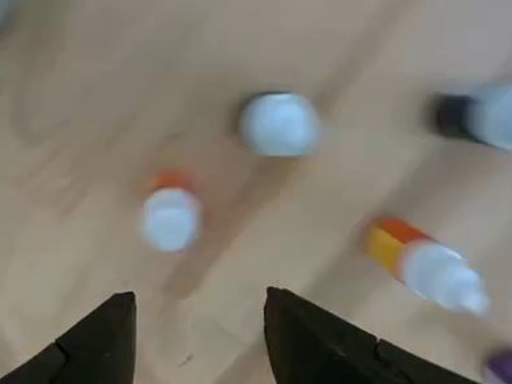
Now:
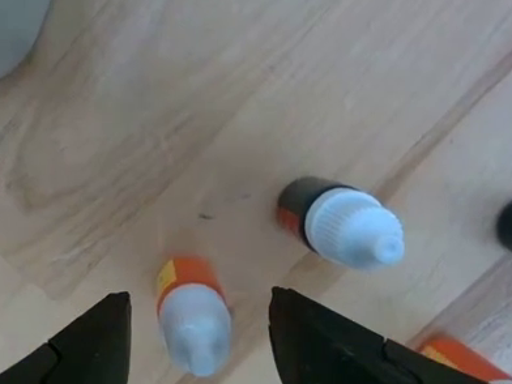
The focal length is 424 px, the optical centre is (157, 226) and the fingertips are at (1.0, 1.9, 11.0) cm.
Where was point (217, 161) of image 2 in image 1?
[180, 85]
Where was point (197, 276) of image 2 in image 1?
[175, 182]
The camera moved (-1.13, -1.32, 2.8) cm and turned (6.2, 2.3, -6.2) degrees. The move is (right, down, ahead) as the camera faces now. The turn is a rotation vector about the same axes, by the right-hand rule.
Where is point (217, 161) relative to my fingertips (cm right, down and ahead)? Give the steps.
Match in image 1: (180, 85)
Lens distortion: small
Without the rotation = (180, 85) rotated by (-6.2, -2.3, 6.2) degrees = (175, 137)
Disparity in x = 175 - 217 = -42 px
Pixels from centre = 175 - 157 = 18 px
Depth = (focal length · move right - pixels from centre · move ahead) / disparity = (424 · (-1.13) - 18 · 2.8) / (-42) = (-479.12 - 50.4) / (-42) = -529.52 / (-42) = 12.6 cm
Right of the camera = (x - centre x) · depth / focal length = (217 - 157) · 12.6 / 424 = 1.8 cm
Down from the camera = (y - centre y) · depth / focal length = (161 - 226) · 12.6 / 424 = -1.9 cm
Offset = (right, down, depth) - fingertips = (1.8, -1.9, 12.6) - (1.0, 1.9, 11.0) = (0.8, -3.8, 1.6) cm
Is that point where the fingertips would close? no
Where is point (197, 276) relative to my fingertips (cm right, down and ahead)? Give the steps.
Match in image 1: (175, 182)
Lens distortion: small
Without the rotation = (175, 182) rotated by (-6.2, -2.3, 6.2) degrees = (160, 229)
Disparity in y = 229 - 276 = -47 px
Pixels from centre = 229 - 226 = 3 px
Depth = (focal length · move down - pixels from centre · move ahead) / disparity = (424 · (-1.32) - 3 · 2.8) / (-47) = (-559.68 - 8.4) / (-47) = -568.08 / (-47) = 12.1 cm
Right of the camera = (x - centre x) · depth / focal length = (197 - 157) · 12.1 / 424 = 1.1 cm
Down from the camera = (y - centre y) · depth / focal length = (276 - 226) · 12.1 / 424 = 1.4 cm
Offset = (right, down, depth) - fingertips = (1.1, 1.4, 12.1) - (1.0, 1.9, 11.0) = (0.1, -0.5, 1.1) cm
Is that point where the fingertips would close? maybe
